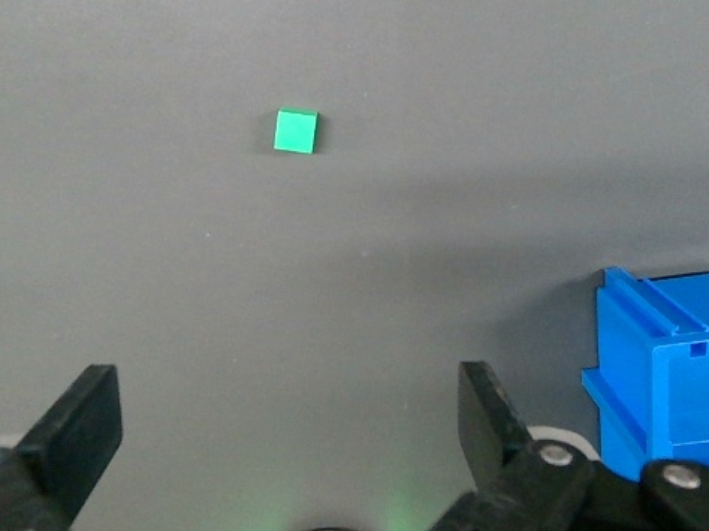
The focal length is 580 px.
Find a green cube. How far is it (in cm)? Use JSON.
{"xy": [295, 123], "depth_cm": 55.3}
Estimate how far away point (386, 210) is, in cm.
58.3
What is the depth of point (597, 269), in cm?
59.4
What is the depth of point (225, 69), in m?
0.551
